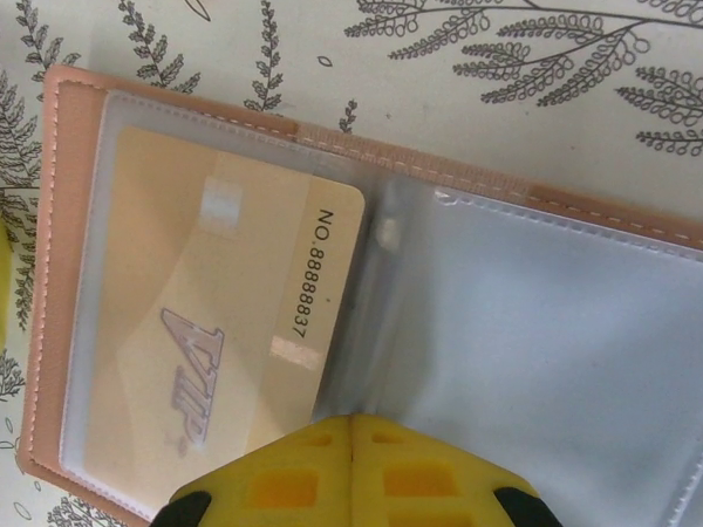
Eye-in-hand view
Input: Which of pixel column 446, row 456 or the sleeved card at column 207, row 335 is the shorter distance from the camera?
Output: Pixel column 446, row 456 is the nearer one.
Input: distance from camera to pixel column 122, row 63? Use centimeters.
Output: 10.7cm, roughly.
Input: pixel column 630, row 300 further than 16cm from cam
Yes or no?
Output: No.
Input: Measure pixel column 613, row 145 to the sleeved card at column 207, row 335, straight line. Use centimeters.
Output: About 8.4cm.
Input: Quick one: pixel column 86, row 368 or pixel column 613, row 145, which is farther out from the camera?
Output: Pixel column 86, row 368 is further.
